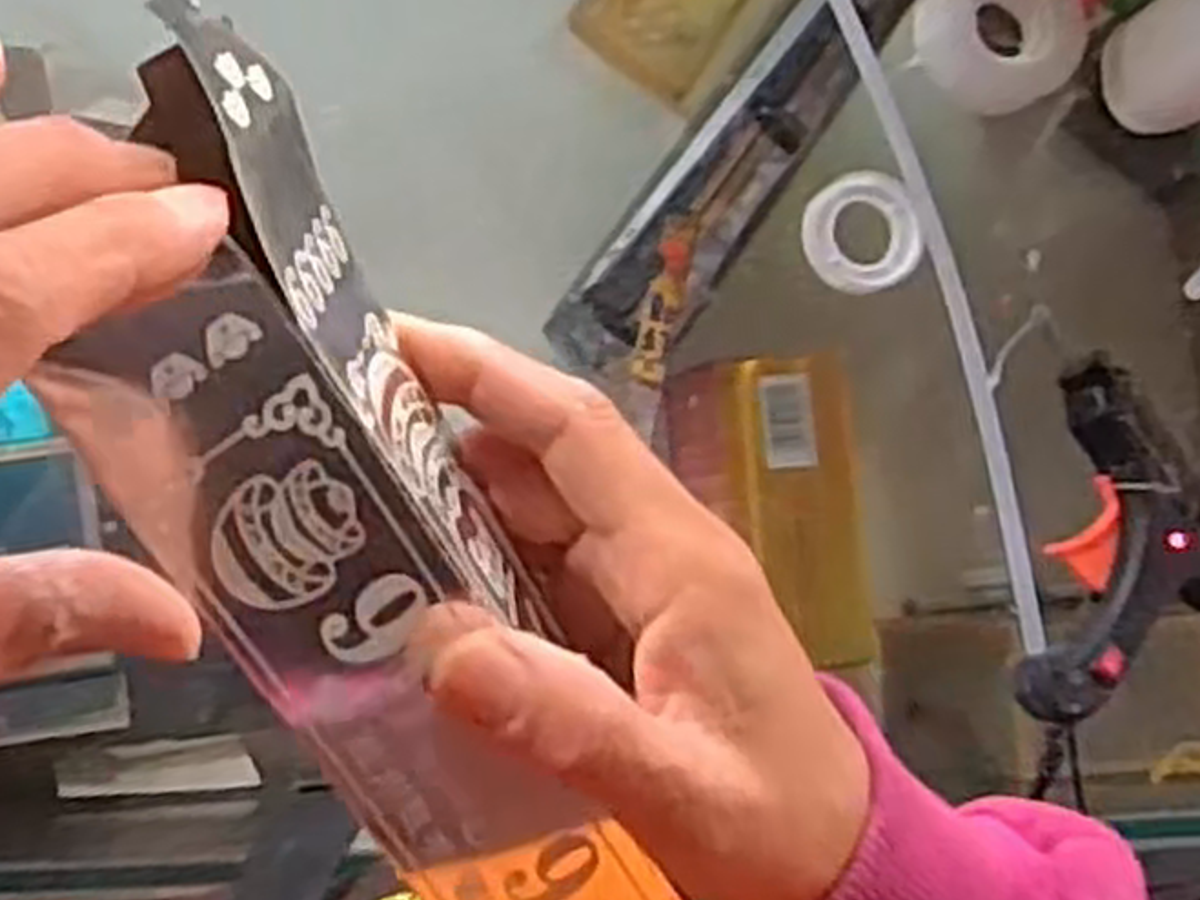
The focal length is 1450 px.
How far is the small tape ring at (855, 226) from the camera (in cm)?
52.4
